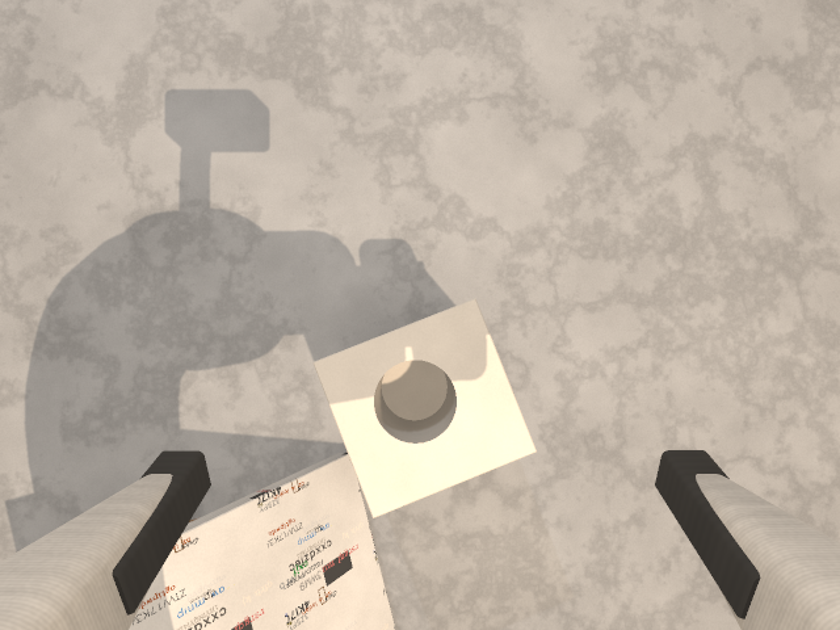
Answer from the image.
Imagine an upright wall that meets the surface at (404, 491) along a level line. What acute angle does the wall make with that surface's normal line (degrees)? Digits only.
0

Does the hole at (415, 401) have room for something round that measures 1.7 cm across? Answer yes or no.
yes

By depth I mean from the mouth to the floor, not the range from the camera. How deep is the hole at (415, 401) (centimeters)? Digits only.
4.9

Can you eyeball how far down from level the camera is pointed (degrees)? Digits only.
87

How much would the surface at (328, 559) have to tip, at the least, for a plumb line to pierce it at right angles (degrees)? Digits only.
46

